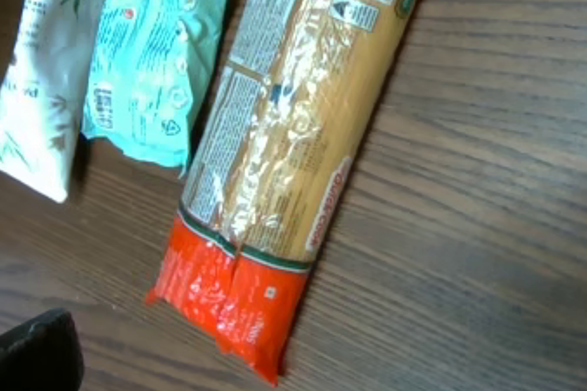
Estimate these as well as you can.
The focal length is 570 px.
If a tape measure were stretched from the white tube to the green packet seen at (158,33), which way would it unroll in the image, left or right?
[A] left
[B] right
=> [B] right
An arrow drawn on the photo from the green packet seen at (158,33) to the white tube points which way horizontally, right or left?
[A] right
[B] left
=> [B] left
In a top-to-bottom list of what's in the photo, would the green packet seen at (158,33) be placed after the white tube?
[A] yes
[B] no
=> [B] no
